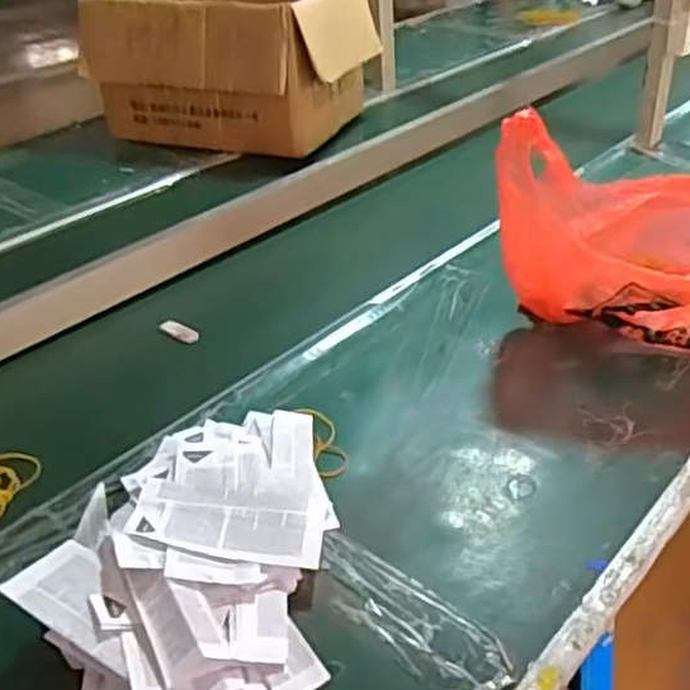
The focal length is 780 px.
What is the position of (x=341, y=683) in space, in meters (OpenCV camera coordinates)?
(-0.002, 0.221, 0.506)

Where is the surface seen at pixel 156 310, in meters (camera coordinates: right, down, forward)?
(-0.215, -0.040, 0.904)

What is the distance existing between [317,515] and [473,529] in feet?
0.41

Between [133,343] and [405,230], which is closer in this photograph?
[133,343]

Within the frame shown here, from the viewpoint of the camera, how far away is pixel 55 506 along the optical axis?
2.142ft

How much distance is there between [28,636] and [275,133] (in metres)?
0.90

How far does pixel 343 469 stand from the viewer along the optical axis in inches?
26.57

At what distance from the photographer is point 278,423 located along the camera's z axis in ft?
2.34

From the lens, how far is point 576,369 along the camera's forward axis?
30.29 inches

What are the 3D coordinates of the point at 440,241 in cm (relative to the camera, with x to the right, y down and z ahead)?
(14.4, -15.5, 116.2)

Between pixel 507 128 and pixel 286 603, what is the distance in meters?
0.48

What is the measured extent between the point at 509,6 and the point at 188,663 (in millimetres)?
2114

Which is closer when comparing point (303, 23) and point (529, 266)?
point (529, 266)

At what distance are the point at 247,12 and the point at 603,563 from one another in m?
0.95

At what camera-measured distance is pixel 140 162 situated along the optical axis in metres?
1.31

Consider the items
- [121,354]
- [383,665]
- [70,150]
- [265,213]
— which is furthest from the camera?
[70,150]

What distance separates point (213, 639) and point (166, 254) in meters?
0.52

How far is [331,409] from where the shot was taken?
0.74m

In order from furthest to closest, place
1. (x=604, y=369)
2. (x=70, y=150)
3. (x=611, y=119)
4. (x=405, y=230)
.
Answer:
(x=611, y=119), (x=70, y=150), (x=405, y=230), (x=604, y=369)

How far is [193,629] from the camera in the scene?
0.51 meters

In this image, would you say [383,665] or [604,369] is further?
[604,369]

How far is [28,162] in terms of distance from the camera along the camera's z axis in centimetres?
134.3

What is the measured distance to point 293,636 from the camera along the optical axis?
1.733 ft
